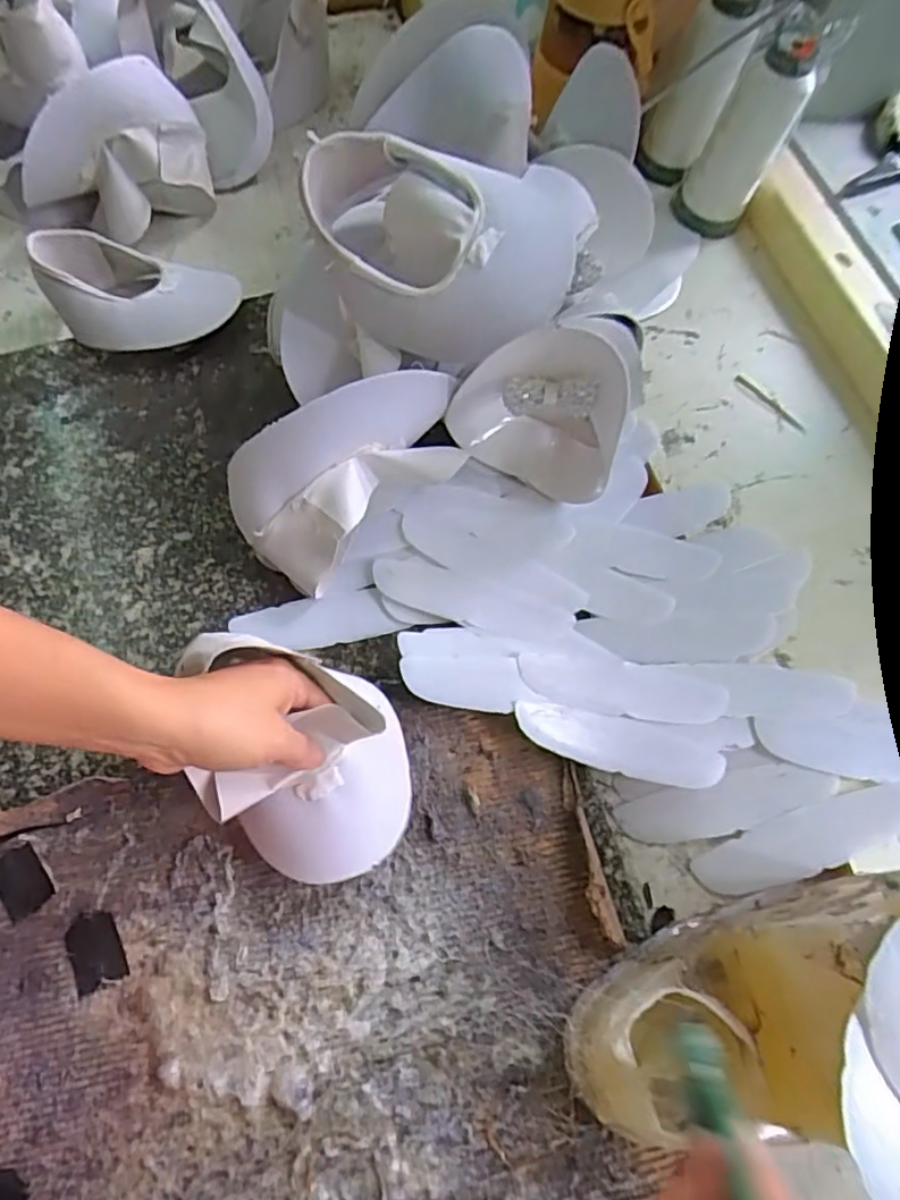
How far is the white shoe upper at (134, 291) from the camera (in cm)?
52.0
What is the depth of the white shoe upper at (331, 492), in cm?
42.3
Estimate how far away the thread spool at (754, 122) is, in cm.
52.4
